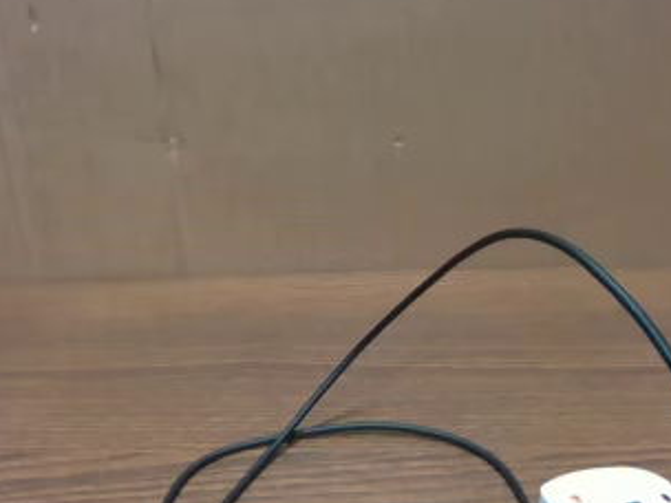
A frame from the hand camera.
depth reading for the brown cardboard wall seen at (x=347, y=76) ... 58.2 cm
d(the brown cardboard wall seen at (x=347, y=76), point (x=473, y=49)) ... 10.0 cm
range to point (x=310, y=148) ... 60.4 cm
